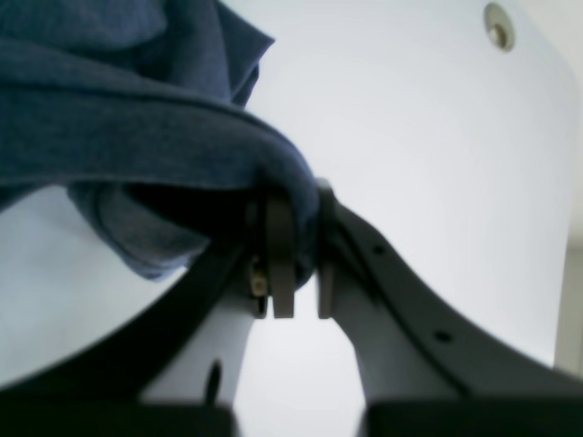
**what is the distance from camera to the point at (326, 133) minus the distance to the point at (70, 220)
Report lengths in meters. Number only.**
0.090

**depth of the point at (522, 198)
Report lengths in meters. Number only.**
0.427

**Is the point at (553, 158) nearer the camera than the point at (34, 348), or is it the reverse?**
point at (34, 348)

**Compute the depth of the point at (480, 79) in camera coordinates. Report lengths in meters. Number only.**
0.400

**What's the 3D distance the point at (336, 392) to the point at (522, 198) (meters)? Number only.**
0.353

